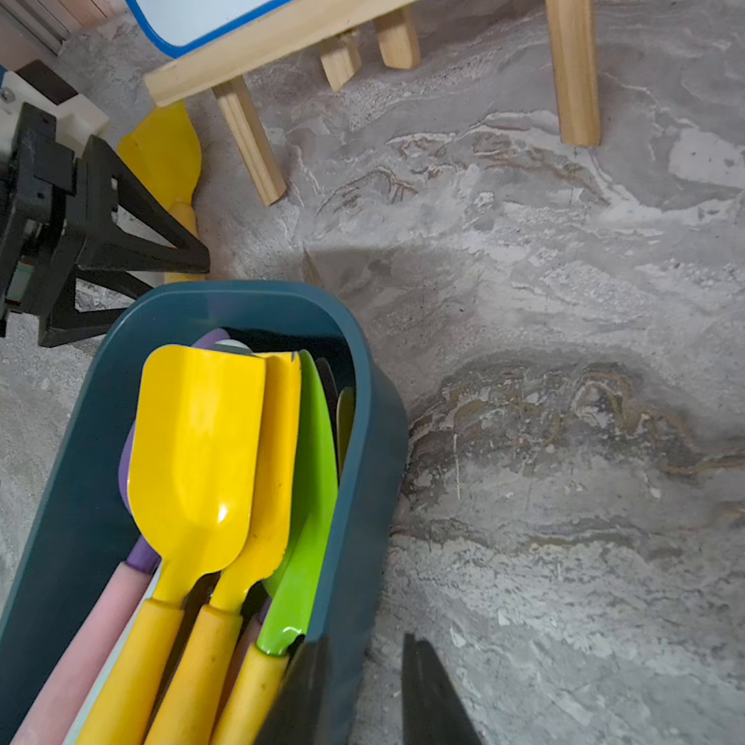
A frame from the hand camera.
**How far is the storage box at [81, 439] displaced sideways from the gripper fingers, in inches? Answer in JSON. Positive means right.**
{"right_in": -5.7}

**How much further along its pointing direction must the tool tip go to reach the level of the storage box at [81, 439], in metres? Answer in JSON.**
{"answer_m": 0.133}

